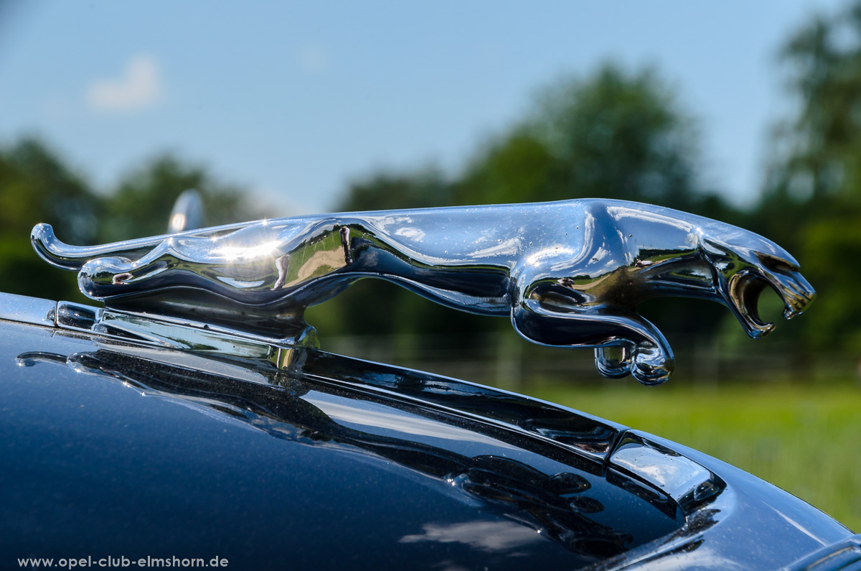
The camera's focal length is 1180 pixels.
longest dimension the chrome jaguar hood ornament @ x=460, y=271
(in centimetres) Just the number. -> 19.0
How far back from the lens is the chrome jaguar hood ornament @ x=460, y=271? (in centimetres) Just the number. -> 29.1
